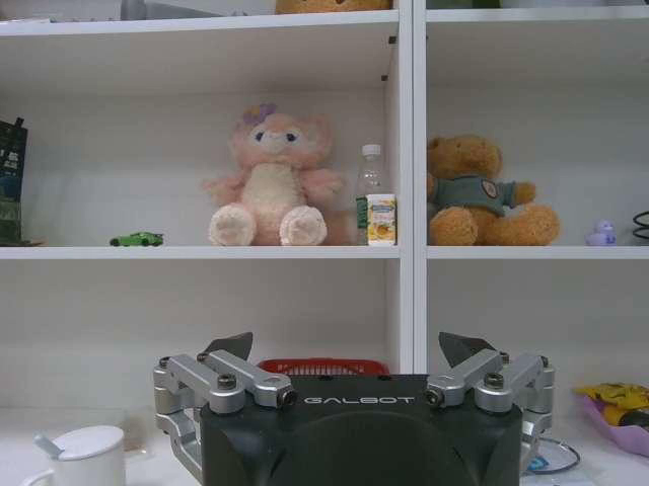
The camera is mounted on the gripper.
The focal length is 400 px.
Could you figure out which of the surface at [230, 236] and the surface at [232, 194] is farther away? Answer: the surface at [232, 194]
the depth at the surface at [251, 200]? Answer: 26.9 inches
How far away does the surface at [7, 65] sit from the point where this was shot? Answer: 27.5 inches
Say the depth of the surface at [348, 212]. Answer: 30.6 inches
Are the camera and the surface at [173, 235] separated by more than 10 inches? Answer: yep
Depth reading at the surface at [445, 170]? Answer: 28.9 inches
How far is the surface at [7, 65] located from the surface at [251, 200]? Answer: 19.7 inches
